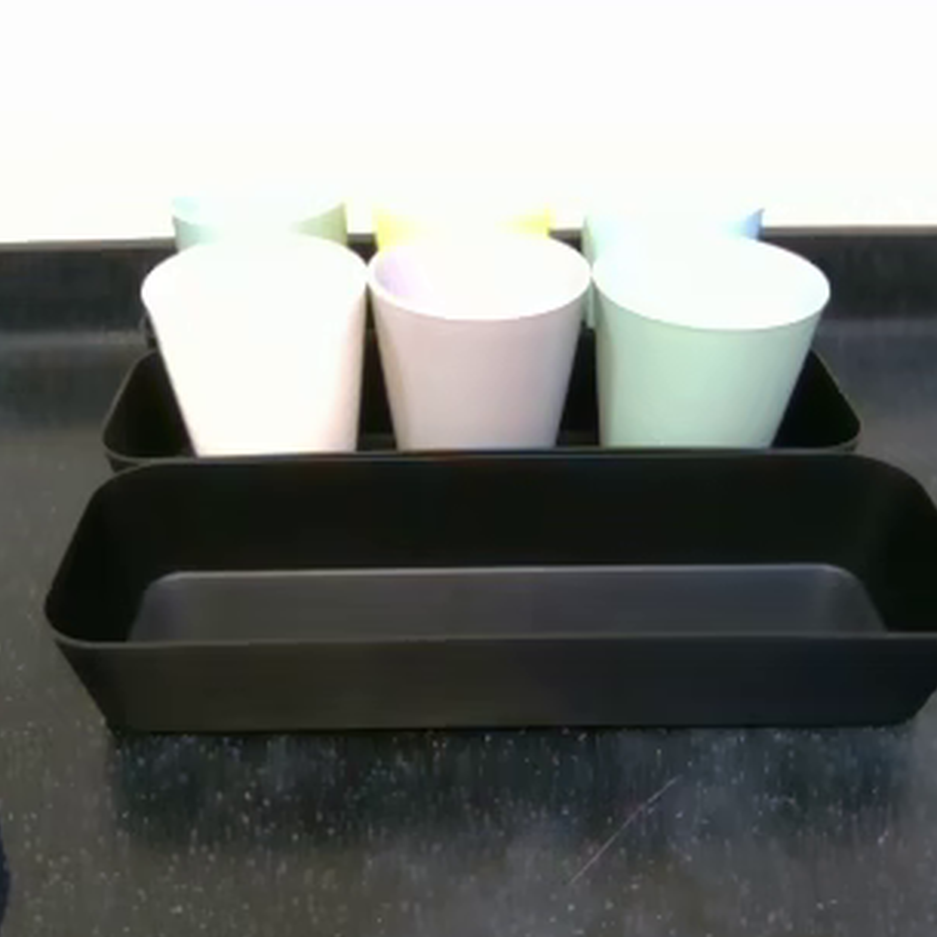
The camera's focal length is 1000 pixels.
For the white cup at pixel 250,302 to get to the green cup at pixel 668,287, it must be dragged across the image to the right.
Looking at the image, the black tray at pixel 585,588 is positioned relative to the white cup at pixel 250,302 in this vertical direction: down.
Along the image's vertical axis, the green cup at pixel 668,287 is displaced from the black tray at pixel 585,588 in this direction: up.
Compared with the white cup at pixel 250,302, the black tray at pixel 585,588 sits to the right in the photo.
